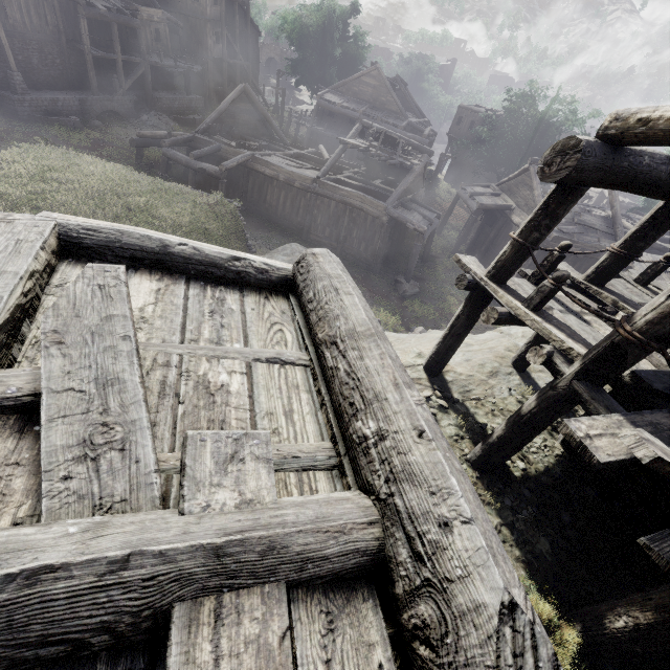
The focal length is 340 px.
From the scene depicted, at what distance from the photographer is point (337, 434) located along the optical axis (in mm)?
1995

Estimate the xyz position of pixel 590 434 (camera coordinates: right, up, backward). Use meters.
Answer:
(2.62, -1.02, -3.43)

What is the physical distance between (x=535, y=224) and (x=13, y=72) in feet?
101

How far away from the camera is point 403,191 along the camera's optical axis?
62.7 feet

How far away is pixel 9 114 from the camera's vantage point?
21.1 meters

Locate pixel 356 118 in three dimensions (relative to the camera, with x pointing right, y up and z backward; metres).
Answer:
(2.06, 20.73, -32.12)

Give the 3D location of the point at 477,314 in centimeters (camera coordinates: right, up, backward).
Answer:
(271, 39, -636)

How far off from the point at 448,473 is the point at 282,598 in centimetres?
85

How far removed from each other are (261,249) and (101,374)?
17737 mm

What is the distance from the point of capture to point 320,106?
3272 cm

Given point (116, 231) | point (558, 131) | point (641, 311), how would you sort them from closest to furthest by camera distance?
point (116, 231) → point (641, 311) → point (558, 131)

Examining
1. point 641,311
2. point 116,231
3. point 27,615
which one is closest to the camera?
point 27,615

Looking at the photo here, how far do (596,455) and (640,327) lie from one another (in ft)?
4.99

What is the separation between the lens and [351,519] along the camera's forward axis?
1489mm

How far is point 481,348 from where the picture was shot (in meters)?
8.98

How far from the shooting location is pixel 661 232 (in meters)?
5.72

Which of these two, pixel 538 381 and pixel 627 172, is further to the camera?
pixel 538 381

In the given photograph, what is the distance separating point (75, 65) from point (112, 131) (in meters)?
5.76

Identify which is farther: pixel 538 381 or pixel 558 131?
pixel 558 131

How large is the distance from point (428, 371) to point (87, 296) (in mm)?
6818

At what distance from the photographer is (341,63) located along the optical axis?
41969mm

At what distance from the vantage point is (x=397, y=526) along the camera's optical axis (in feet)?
4.83
